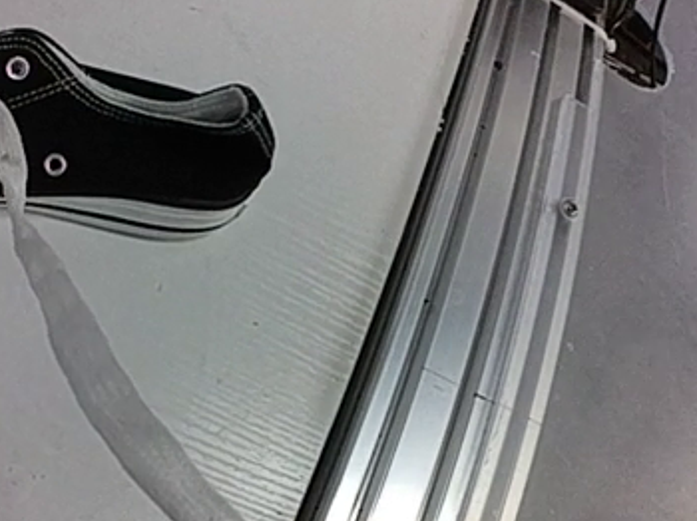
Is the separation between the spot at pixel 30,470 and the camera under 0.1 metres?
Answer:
No
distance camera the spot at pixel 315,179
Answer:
It's 0.327 metres away.
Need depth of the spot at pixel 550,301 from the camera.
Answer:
0.340 metres or so.
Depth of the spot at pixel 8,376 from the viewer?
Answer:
I'd estimate 0.242 metres.
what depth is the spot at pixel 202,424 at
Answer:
Somewhere near 0.266 metres.
